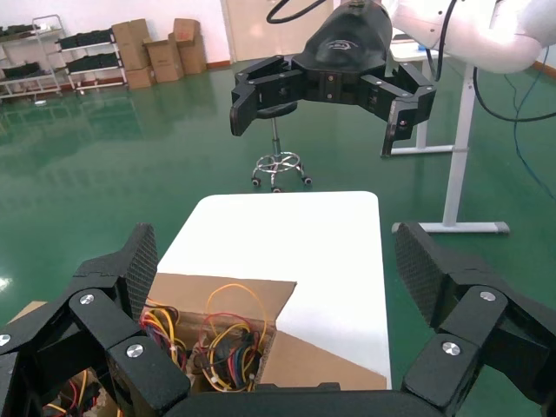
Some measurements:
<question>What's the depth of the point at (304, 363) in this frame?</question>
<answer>approximately 40.0 cm</answer>
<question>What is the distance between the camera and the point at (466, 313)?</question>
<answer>approximately 9.7 cm</answer>
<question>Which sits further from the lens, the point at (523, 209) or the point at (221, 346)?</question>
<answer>the point at (523, 209)</answer>
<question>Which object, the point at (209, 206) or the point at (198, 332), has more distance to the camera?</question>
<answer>the point at (209, 206)</answer>
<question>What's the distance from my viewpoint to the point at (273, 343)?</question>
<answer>approximately 40.5 cm</answer>
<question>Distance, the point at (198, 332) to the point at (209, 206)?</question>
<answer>approximately 80.3 cm</answer>
